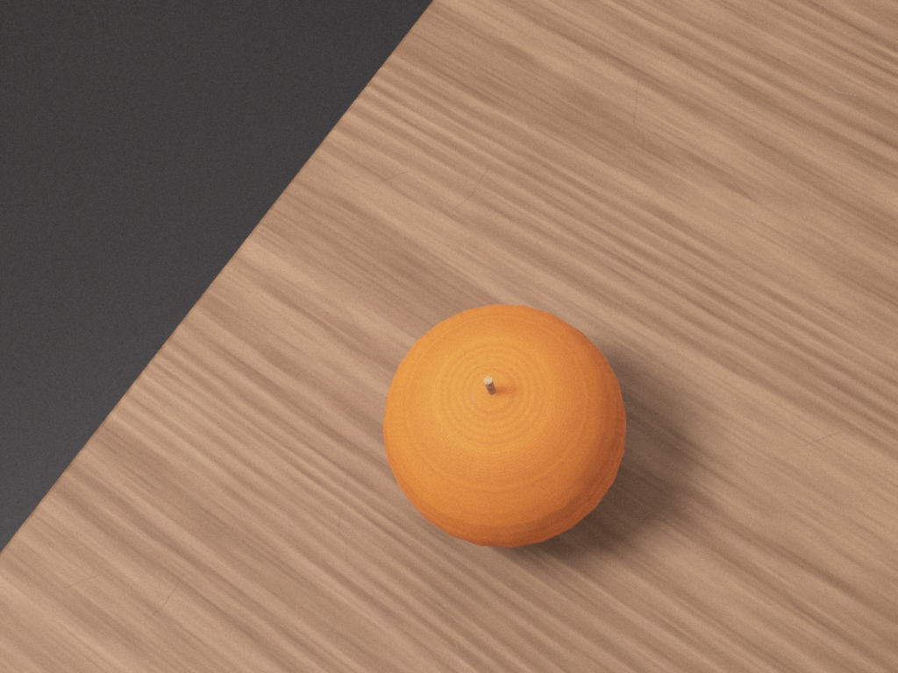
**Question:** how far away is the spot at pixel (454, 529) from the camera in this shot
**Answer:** Somewhere near 18.4 inches.

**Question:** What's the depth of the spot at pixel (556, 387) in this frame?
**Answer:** Approximately 17.8 inches.

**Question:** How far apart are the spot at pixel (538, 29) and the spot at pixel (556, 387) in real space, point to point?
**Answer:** Roughly 7.1 inches.

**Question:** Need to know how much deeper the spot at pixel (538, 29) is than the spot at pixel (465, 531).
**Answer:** Just about 4.2 inches.

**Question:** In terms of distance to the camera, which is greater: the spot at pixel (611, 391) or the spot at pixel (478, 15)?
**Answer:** The spot at pixel (478, 15) is more distant.

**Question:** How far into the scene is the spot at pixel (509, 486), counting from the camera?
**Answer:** 17.7 inches or so.

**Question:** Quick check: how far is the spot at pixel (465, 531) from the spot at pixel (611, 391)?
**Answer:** It's about 2.5 inches.

